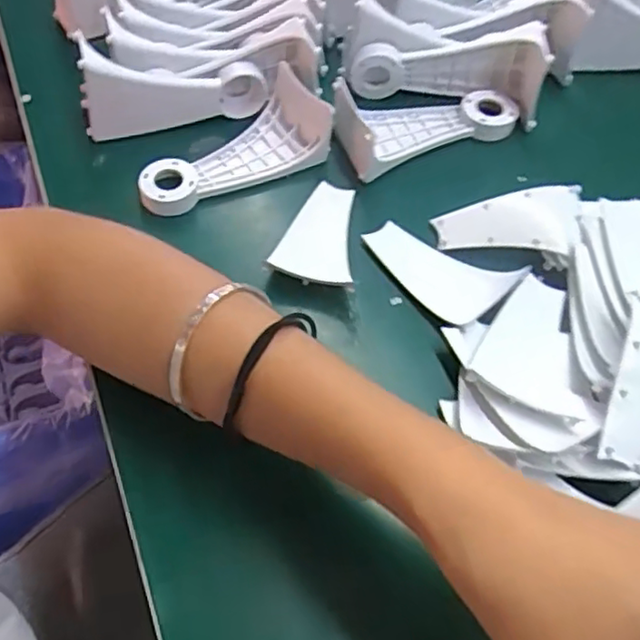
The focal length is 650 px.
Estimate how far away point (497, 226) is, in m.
0.354
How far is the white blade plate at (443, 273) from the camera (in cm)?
34.9
